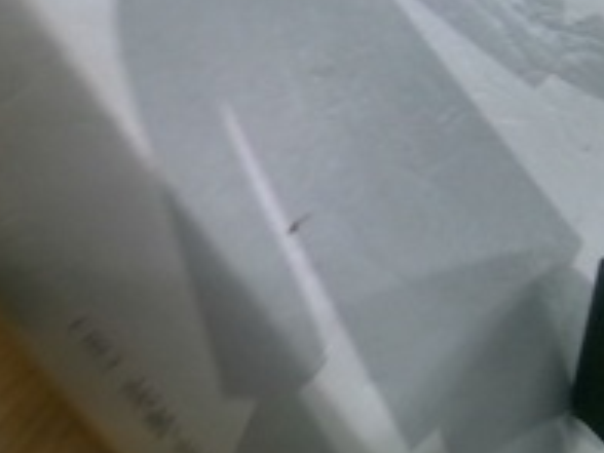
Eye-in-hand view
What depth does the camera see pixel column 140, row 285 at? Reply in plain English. From where the picture was taken, pixel column 140, row 285 is about 7.6 cm away.
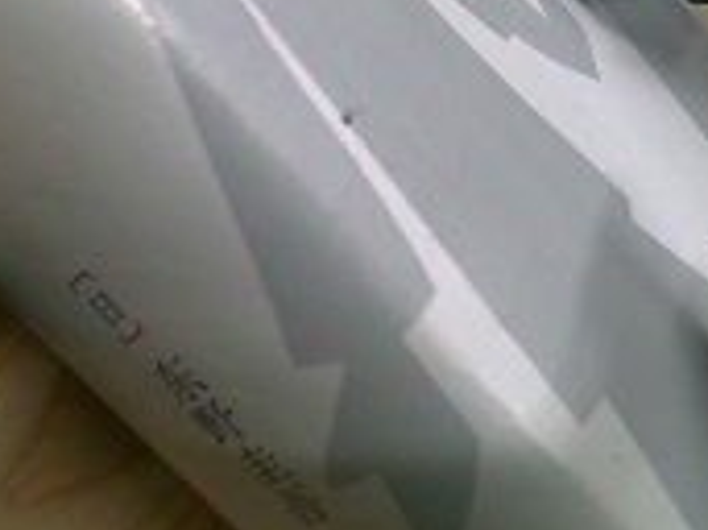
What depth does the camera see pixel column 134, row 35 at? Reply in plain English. From where the picture was taken, pixel column 134, row 35 is about 6.5 cm away.
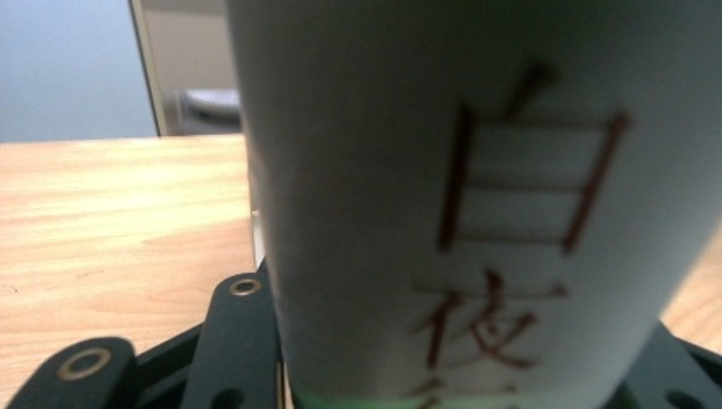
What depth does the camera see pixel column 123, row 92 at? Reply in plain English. From where the picture was taken, pixel column 123, row 92 is about 127.6 cm away.
